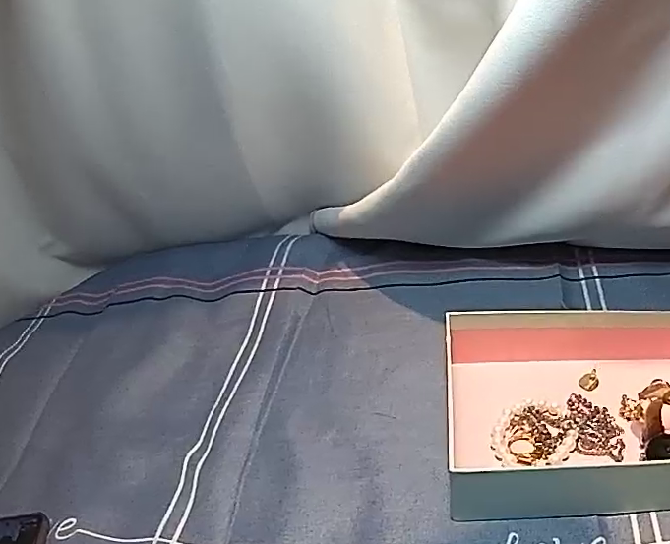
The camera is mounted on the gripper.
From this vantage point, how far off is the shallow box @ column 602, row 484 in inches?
11.9
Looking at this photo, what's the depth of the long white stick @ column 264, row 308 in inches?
Not in frame.
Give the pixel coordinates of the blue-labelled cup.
Not in this picture.
